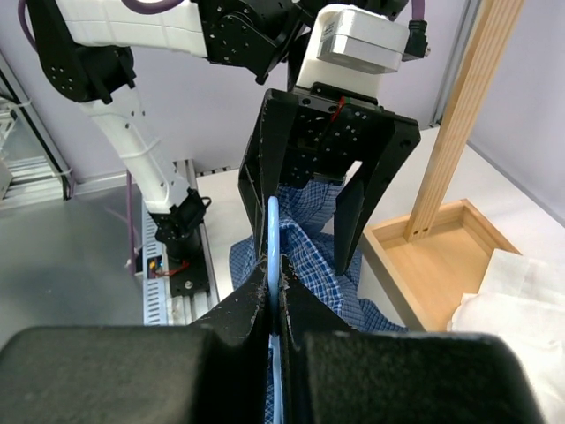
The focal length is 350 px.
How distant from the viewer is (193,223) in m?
0.59

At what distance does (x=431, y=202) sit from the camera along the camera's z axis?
0.61 m

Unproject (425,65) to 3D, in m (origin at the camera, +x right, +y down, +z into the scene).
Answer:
(0.377, -0.391, 0.900)

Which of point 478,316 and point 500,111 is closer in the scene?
point 478,316

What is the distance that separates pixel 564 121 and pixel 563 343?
45.5cm

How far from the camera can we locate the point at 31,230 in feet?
2.42

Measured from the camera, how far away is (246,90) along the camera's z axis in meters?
0.81

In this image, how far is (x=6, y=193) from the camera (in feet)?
2.69

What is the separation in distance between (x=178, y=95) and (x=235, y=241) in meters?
0.36

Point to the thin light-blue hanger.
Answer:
(273, 231)

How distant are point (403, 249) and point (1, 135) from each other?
1.15 meters

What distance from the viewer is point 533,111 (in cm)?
74.3

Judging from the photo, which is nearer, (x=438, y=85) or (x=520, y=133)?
(x=520, y=133)

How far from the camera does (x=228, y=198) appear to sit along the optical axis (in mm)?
796

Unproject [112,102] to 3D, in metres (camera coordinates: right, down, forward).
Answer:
(-0.218, -0.144, 0.441)

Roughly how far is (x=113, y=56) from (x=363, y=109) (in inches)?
13.74

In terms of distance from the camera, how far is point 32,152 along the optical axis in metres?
0.94

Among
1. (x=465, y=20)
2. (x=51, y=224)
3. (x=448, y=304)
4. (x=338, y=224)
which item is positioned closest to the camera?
(x=338, y=224)
